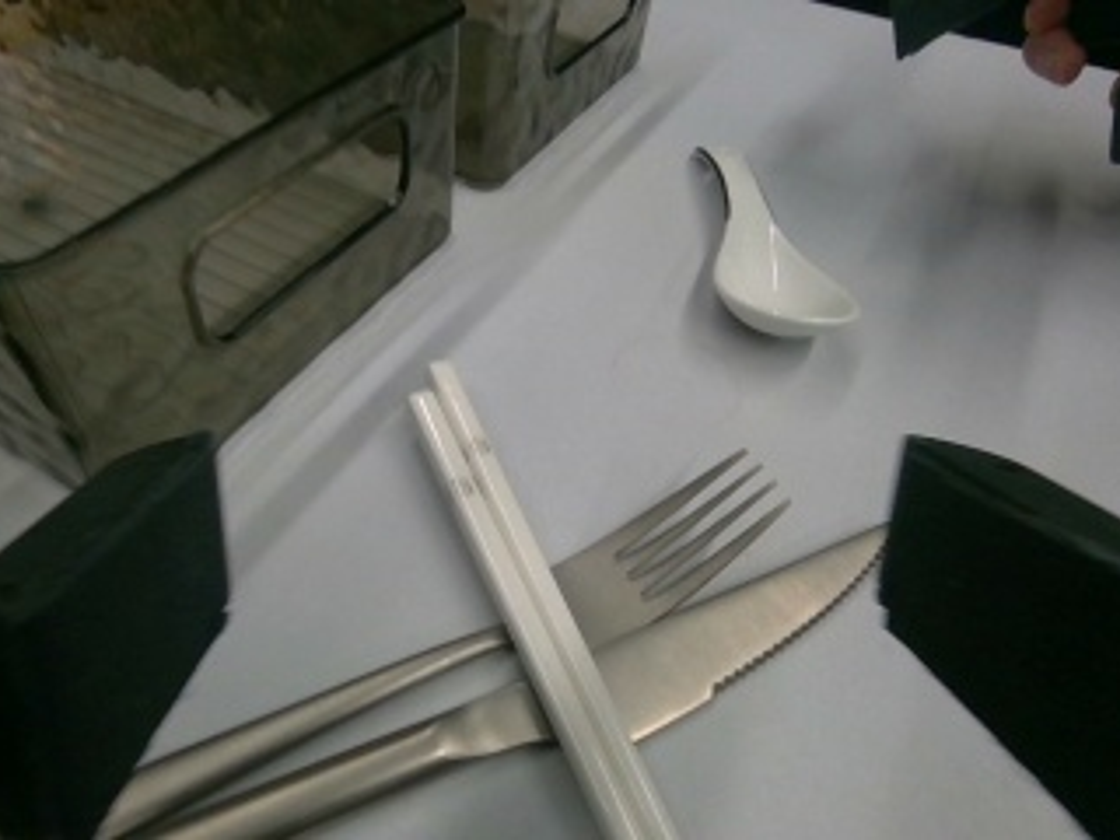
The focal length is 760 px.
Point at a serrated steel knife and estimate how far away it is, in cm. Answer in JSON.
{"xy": [670, 663], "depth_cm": 16.6}
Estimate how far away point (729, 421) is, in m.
0.22
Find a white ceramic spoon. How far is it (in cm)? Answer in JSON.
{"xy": [782, 295], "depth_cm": 24.5}
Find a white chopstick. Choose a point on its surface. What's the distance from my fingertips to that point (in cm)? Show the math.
Where the fingertips would meet: pixel (555, 463), depth ≈ 11.2 cm
White chopstick: pixel (572, 691), depth ≈ 16.0 cm
Ahead = object depth - fingertip depth = 16.0 - 11.2 = 4.8 cm
Right of the fingertips ≈ 0.8 cm
Down from the fingertips ≈ 5.1 cm
Total distance = √(ahead² + right² + down²) = √(4.8² + 0.8² + 5.1²) = 7.0 cm
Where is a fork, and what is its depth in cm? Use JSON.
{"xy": [642, 568], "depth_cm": 18.2}
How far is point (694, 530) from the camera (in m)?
0.19
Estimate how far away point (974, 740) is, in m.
0.16
